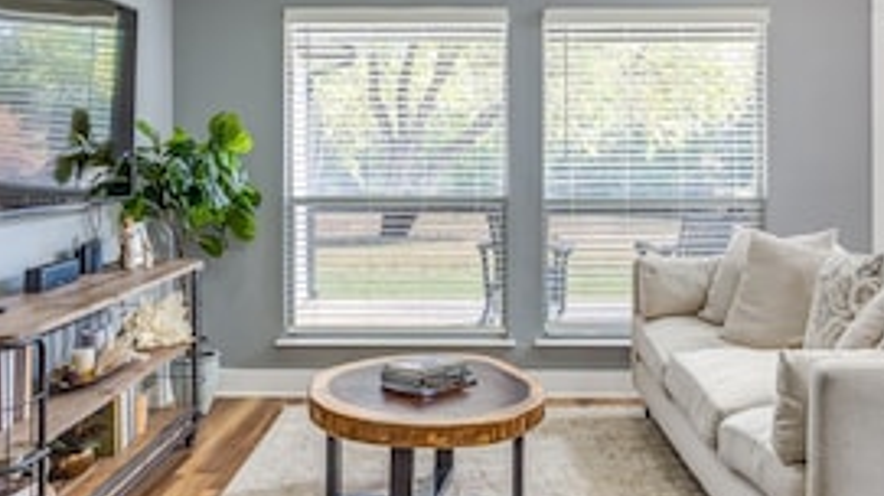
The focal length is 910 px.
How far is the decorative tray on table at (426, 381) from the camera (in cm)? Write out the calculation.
Endpoints: (379, 378), (475, 378)
Physical size ≈ 31.8 cm
Apparent size = 475 - 379 = 96 px
Distance from the camera = focal length * physical size / apparent size = 910 * 31.8 / 96 = 301.4 cm
